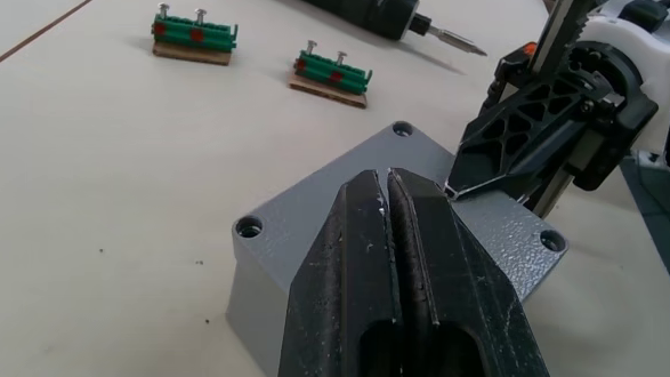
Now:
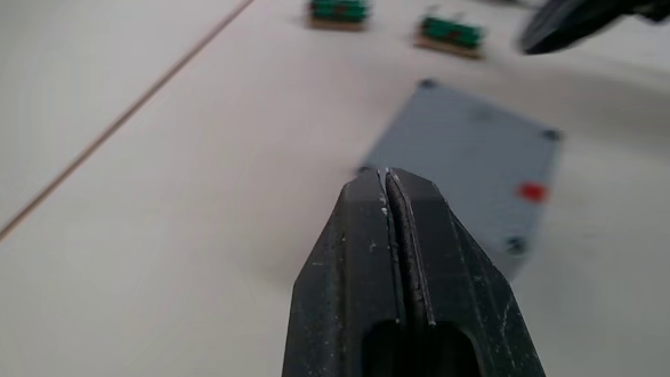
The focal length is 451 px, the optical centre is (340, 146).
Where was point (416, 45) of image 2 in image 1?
[291, 85]
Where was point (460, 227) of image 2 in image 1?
on the gripper
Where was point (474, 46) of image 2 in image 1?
[359, 91]
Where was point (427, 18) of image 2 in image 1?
[305, 55]
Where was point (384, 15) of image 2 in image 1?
[251, 47]
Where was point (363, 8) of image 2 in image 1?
[230, 36]
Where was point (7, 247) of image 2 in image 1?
out of view
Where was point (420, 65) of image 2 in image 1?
[298, 112]
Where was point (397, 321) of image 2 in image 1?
on the gripper
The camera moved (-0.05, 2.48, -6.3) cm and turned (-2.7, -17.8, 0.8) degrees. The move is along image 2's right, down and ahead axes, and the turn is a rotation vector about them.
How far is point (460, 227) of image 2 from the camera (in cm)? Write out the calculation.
Match in image 1: it moves with the camera, so can't triangulate
Depth ≈ 7.3 cm
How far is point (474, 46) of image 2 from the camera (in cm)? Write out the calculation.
Match in image 1: (359, 91)
Lens distortion: small
Corrected for the turn = (359, 91) rotated by (2.7, 17.8, -0.8) degrees = (506, 64)
Parallax in x = 506 − 474 = 32 px
Pixels from centre = 506 − 340 = 166 px
Depth = (focal length × move right − pixels from centre × move ahead) / parallax = (451 × (-0.05) − 166 × (-6.3)) / 32 = (-22.55 − (-1045.8)) / 32 = 1023.25 / 32 = 32.0 cm
